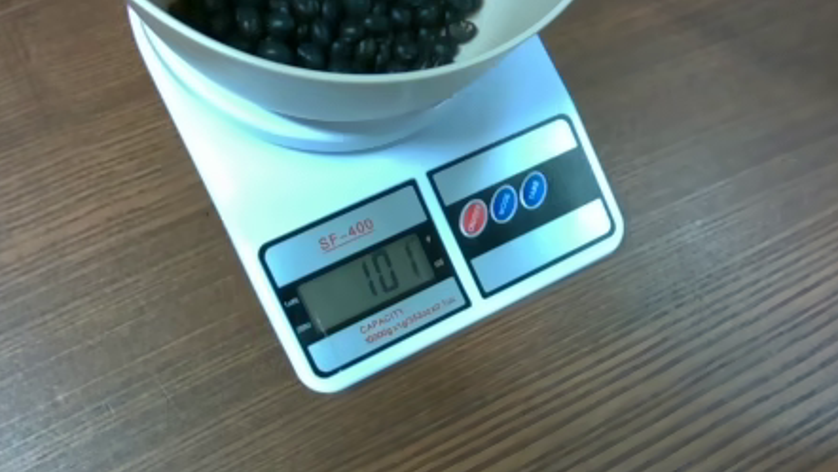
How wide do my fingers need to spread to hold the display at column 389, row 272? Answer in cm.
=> around 2 cm
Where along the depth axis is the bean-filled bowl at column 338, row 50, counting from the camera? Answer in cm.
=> around 21 cm
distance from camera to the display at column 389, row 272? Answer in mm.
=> around 242 mm
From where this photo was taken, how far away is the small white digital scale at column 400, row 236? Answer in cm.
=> around 24 cm
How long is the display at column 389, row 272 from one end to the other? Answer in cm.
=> around 5 cm
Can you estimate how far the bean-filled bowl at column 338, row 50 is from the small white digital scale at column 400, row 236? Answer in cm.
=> around 7 cm
